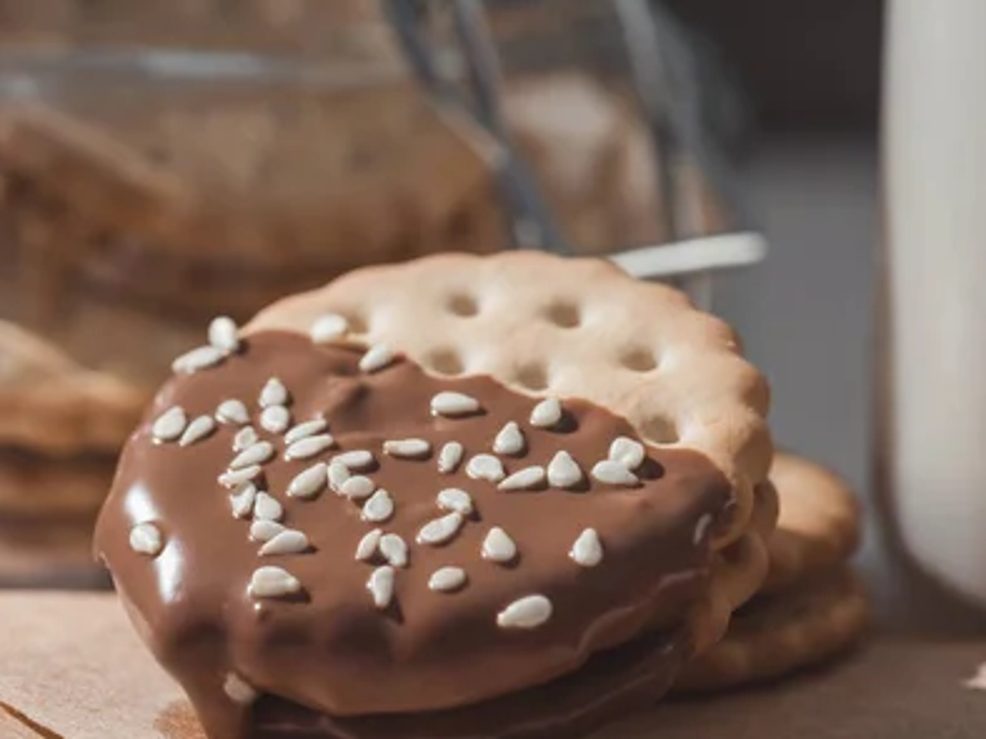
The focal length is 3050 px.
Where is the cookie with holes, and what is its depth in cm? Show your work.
Location: (441, 509)
Edges: (116, 579), (767, 439)
Size in pixels = √((767 − 116)² + (579 − 439)²) = 666 px
Actual size ≈ 5.2 cm
Distance from the camera = focal length × actual size / size in pixels = 3050 × 5.2 / 666 = 23.8 cm
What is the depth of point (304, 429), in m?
0.25
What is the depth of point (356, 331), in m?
0.26
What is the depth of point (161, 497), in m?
0.24
